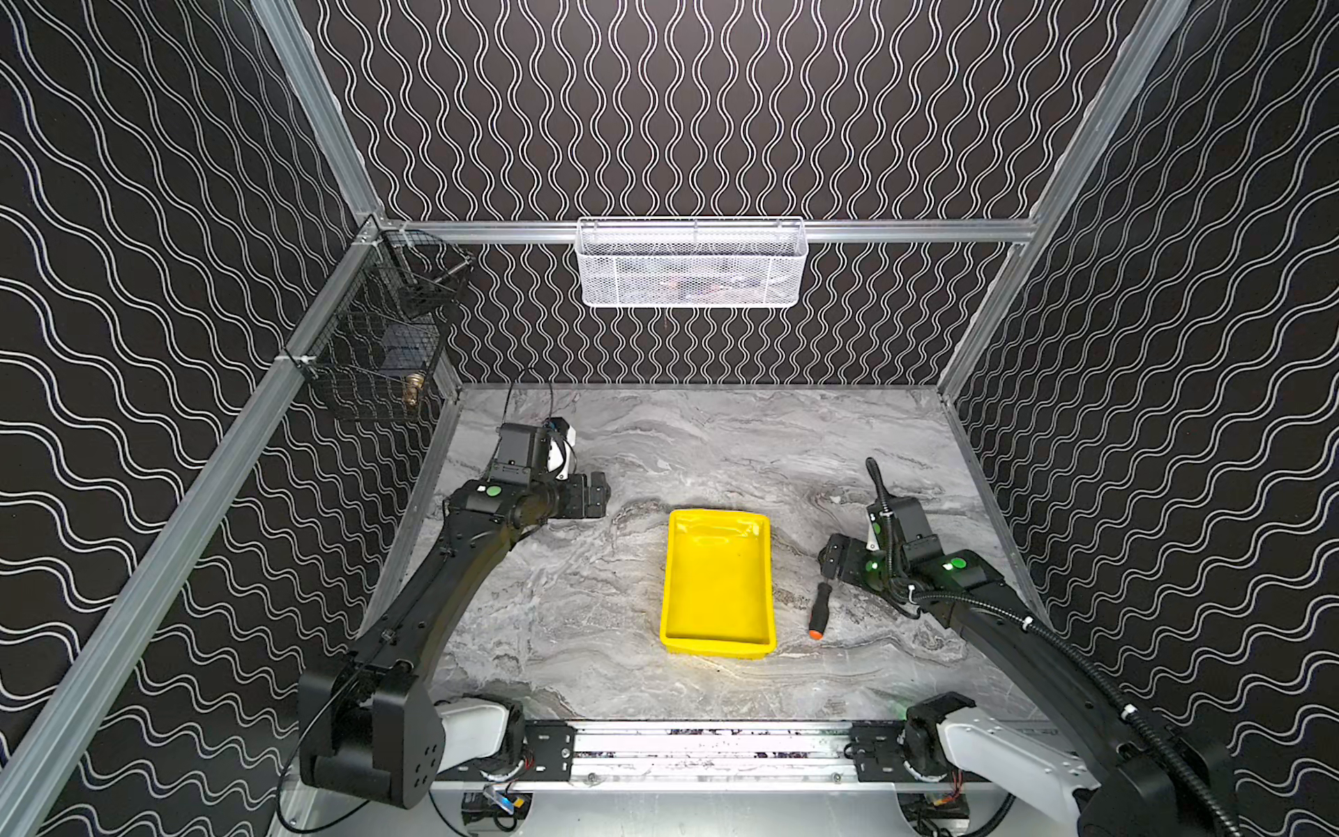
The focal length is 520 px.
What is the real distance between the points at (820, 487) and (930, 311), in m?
0.452
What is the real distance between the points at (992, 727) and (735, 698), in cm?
35.1
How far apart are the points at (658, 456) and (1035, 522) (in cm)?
72.8
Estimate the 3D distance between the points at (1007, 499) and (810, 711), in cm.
60.3
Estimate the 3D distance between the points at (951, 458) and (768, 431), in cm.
38.8
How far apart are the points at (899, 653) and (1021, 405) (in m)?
0.537
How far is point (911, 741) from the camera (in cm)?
68.3
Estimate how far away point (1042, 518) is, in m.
0.940
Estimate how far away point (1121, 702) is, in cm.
43.9
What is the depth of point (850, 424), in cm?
116.9
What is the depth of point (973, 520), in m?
1.010
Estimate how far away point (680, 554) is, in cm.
94.9
